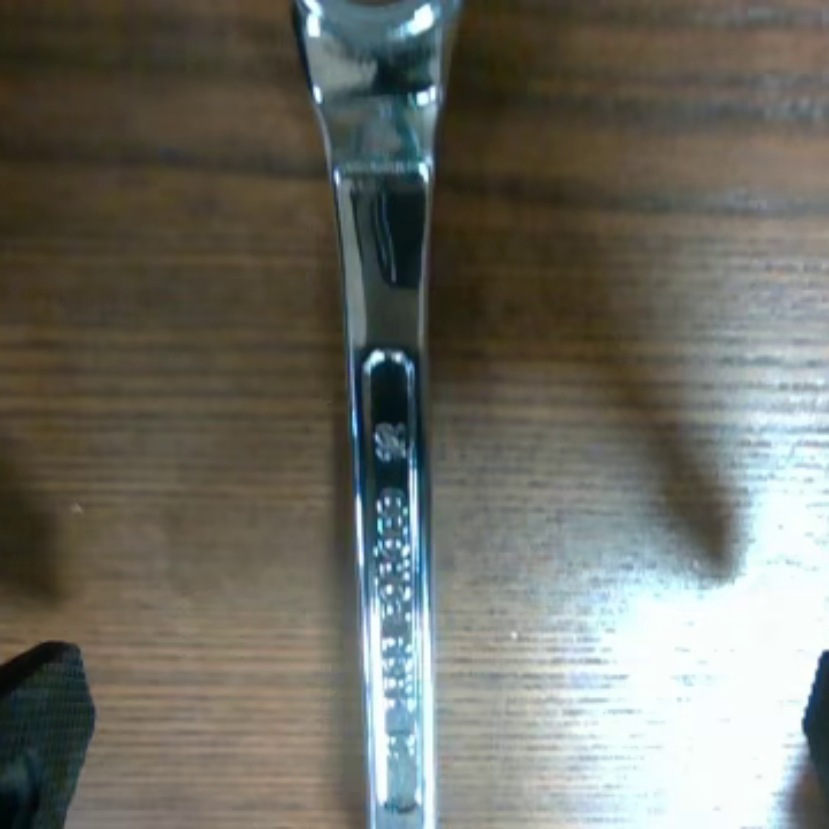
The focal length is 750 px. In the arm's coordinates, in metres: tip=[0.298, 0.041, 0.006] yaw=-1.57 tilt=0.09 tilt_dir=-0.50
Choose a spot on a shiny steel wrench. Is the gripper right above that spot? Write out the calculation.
Shiny steel wrench: at (374, 44)
Where the gripper would land: (442, 624)
Offset right in the image ≈ -0.007 m
Offset up in the image ≈ 0.075 m
Image right, in the arm's axes = (cos(yaw), sin(yaw)) = (cos(-1.57), sin(-1.57)) = (0.001, -1.000)
Image up, in the arm's axes = (-sin(yaw), cos(yaw)) = (1.000, 0.001)
Move = offset right × image right + offset up × image up = -0.007 × (0.001, -1.000) + 0.075 × (1.000, 0.001) = (0.075, 0.007) m
New position = tip + move = (0.298, 0.041) + (0.075, 0.007) = (0.373, 0.048) m
Length of the move = √(0.075² + 0.007²) = 0.075 m
Lined up (within 0.02 m)? 0.075 ≥ 0.02, so no
